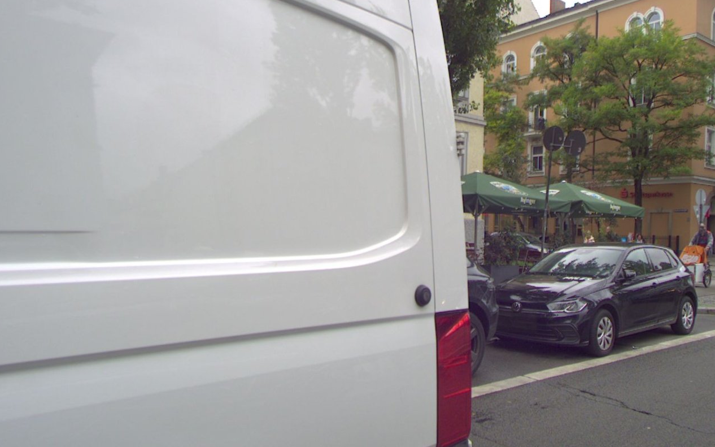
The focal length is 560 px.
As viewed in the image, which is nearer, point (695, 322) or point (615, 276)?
point (615, 276)

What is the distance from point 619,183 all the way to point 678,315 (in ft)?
102

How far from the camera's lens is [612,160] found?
109ft

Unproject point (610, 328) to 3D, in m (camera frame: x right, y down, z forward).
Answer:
(3.27, 1.30, 6.92)

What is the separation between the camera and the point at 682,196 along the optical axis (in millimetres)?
32661

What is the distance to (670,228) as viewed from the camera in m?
33.3

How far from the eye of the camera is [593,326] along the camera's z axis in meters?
6.82

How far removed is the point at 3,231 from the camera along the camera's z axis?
1.16m

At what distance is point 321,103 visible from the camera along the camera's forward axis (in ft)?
4.46

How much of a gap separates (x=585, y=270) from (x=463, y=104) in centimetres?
668

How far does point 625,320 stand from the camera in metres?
7.19

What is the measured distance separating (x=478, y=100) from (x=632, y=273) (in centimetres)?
660

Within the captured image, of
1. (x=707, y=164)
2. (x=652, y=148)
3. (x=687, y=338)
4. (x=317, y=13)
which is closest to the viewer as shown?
(x=317, y=13)

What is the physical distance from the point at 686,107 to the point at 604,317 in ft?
105

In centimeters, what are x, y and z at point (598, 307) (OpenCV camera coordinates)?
(303, 102, 675)

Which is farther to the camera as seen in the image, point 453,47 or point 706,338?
point 706,338

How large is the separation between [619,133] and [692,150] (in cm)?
694

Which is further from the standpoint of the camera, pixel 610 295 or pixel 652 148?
pixel 652 148

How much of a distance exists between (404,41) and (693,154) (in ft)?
112

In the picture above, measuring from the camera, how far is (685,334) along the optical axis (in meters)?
8.23

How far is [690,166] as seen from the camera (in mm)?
32249

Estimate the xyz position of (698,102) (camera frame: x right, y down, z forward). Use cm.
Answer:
(2073, -712, 3222)

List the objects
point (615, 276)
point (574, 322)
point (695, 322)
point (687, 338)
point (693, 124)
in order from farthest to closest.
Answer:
point (693, 124) > point (695, 322) > point (687, 338) > point (615, 276) > point (574, 322)
